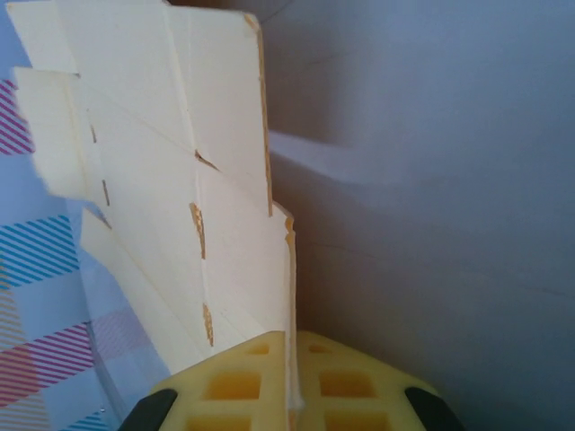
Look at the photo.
- the spot at pixel (337, 131) camera distance: 7.6 centimetres
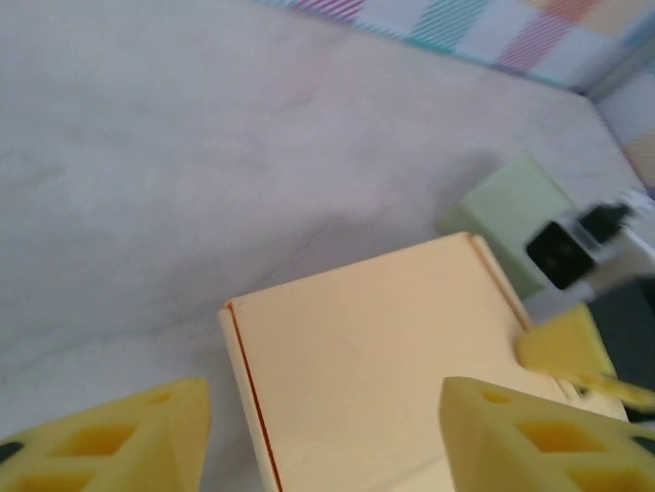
- the spot at pixel (72, 209) camera distance: 24.9 centimetres
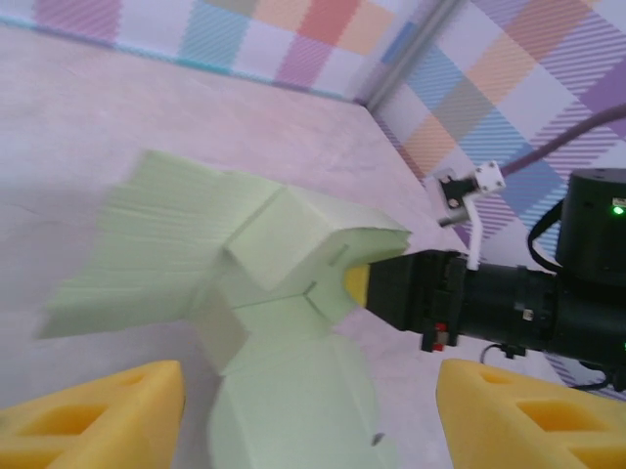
- the spot at pixel (175, 396) camera distance: 8.8 centimetres
